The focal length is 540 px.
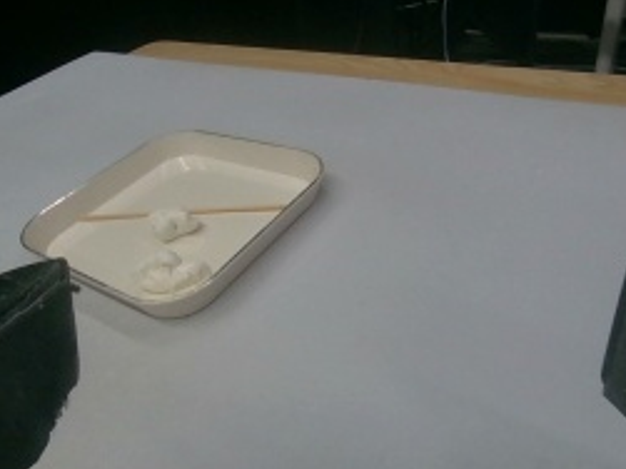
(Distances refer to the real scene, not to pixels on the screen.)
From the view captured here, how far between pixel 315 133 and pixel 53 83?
14.62 inches

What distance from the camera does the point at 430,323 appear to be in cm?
24.3

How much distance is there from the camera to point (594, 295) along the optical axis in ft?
0.798

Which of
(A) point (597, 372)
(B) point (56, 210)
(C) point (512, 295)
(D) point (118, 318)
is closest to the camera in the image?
(A) point (597, 372)

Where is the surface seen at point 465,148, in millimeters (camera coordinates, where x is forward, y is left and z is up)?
(359, -98, 56)

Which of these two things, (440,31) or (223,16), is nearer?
(223,16)

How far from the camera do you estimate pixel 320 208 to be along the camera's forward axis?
0.328 m

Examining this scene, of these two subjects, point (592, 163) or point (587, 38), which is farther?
point (587, 38)

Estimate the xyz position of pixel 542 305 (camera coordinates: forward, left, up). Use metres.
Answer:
(0.243, -0.100, -0.031)

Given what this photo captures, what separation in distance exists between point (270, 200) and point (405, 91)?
0.174 meters

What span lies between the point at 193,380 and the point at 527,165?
0.753 feet

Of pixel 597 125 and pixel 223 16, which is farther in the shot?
pixel 223 16

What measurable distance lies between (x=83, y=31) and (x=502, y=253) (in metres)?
1.118

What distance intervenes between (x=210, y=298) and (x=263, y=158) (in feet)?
0.426

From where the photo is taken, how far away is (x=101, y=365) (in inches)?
9.79

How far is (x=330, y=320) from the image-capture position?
25.3cm

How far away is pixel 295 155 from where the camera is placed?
35.0 centimetres

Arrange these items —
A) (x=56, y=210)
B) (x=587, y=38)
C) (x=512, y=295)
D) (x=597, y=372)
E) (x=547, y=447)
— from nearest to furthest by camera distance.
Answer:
(x=547, y=447) → (x=597, y=372) → (x=512, y=295) → (x=56, y=210) → (x=587, y=38)

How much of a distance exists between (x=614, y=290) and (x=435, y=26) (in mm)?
1816

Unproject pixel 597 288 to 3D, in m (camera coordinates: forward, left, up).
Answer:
(0.246, -0.126, -0.024)

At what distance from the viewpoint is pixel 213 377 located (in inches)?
9.24

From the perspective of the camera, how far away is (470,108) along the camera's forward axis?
40.3 cm

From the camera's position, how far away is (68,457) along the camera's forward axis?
211 millimetres
